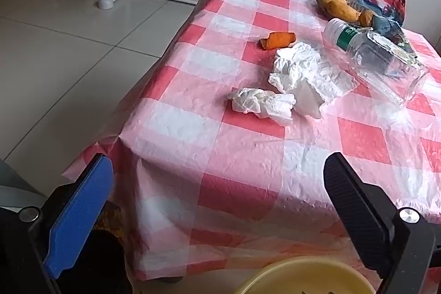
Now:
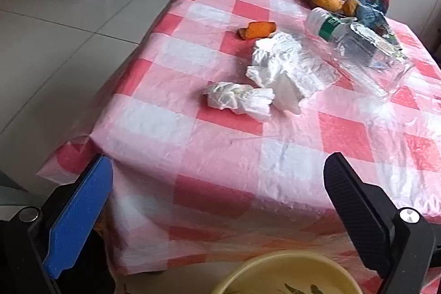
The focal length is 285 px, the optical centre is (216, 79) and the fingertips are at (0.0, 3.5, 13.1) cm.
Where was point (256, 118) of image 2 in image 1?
[278, 122]
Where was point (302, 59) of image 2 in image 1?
[321, 68]
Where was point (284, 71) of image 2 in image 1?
[304, 78]
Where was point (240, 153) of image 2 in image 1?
[264, 155]
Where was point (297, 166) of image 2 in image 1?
[318, 167]
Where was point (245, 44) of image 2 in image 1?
[266, 53]
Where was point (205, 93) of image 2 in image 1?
[229, 99]
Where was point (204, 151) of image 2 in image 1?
[229, 153]
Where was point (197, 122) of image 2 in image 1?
[222, 125]
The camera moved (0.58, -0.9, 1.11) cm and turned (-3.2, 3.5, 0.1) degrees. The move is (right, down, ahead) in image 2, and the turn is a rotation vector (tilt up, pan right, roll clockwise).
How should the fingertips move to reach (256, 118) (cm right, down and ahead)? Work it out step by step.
Match in image 1: (278, 122)
Lens distortion: too large to triangulate
Depth by eye ≈ 23.9 cm
Right of the camera = (x − centre x) × depth / focal length = (256 − 216) × 23.9 / 285 = 3.4 cm
Down from the camera = (y − centre y) × depth / focal length = (118 − 79) × 23.9 / 285 = 3.3 cm
From the fingertips = (right, down, depth) − fingertips = (3.4, 3.3, 23.9) − (0.0, 3.5, 13.1) = (3.4, -0.2, 10.8) cm
Between the fingers? no
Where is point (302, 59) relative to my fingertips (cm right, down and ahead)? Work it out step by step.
Match in image 1: (321, 68)
Lens distortion: small
Without the rotation = (321, 68) rotated by (3.2, -3.5, -0.1) degrees = (302, 52)
Disparity in y = 52 − 59 = -7 px, too small to triangulate
Depth by eye ≈ 33.6 cm
Right of the camera ≈ 10.6 cm
Down from the camera ≈ -2.4 cm
From the fingertips = (right, down, depth) − fingertips = (10.6, -2.4, 33.6) − (0.0, 3.5, 13.1) = (10.6, -5.9, 20.5) cm
Between the fingers? no
